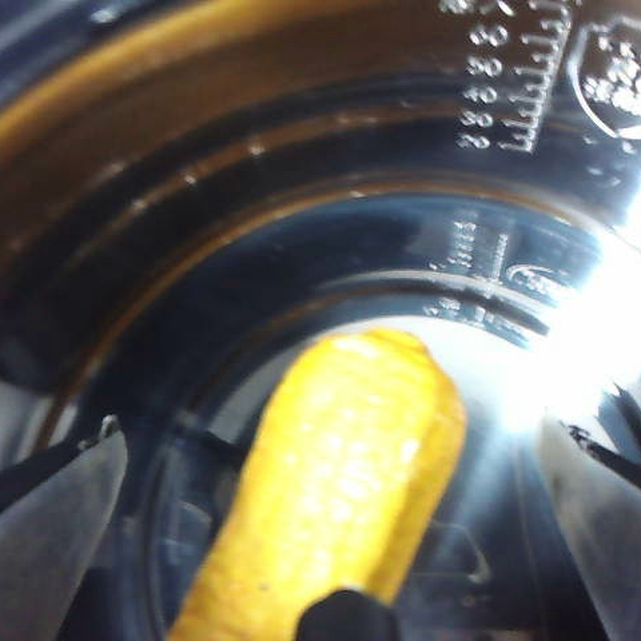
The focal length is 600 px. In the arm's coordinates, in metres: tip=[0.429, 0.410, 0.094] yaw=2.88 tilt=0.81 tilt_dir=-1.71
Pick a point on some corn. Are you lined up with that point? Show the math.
Corn: pixel (338, 493)
Spot straight below the gripper: (336, 434)
Error right in the image ≈ 0.003 m
Error up in the image ≈ -0.015 m
Image right, in the arm's axes = (cos(yaw), sin(yaw)) = (cos(2.88), sin(2.88)) = (-0.966, 0.259)
Image up, in the arm's axes = (-sin(yaw), cos(yaw)) = (-0.259, -0.966)
Move = error right · image right + error up · image up = 0.003 · (-0.966, 0.259) + (-0.015) · (-0.259, -0.966) = (0.001, 0.015) m
Target = tip + move = (0.429, 0.410) + (0.001, 0.015) = (0.430, 0.425) m
Length of the move = √(0.001² + 0.015²) = 0.015 m
Lined up (within 0.02 m)? 0.015 < 0.02, so yes
